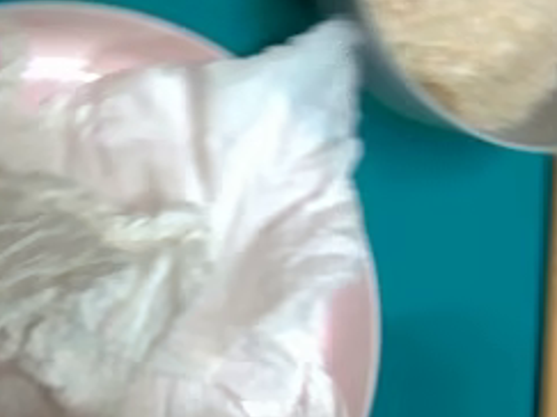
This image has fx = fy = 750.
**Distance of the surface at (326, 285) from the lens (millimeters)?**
210mm

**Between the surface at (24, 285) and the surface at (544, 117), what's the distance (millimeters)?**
158mm

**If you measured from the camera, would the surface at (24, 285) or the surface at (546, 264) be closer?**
The surface at (24, 285)

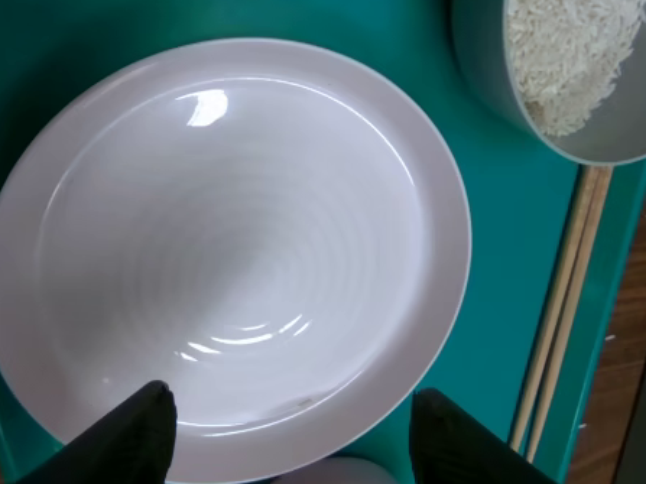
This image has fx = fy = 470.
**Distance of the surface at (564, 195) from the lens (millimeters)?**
240mm

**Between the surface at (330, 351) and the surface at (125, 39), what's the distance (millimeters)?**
155mm

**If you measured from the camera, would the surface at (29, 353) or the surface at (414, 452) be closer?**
The surface at (414, 452)

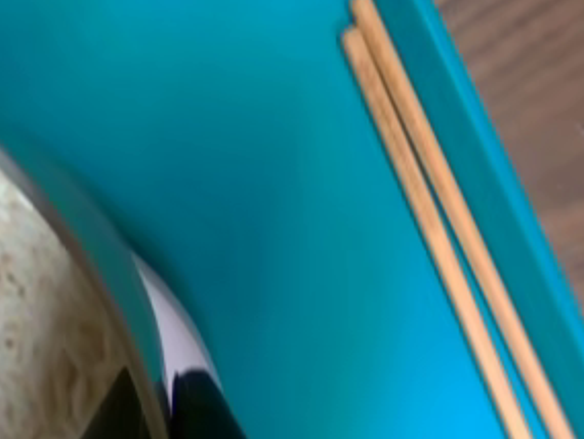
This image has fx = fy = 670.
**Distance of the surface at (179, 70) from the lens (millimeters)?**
227mm

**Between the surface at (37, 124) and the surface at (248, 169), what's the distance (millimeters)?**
78mm

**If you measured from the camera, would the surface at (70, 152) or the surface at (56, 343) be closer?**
The surface at (56, 343)

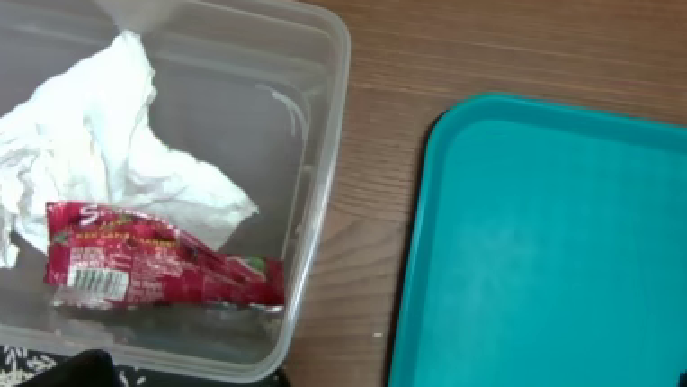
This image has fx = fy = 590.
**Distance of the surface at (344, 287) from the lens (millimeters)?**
375mm

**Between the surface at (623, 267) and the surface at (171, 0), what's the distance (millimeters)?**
322mm

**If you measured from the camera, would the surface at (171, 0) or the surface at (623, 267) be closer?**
The surface at (171, 0)

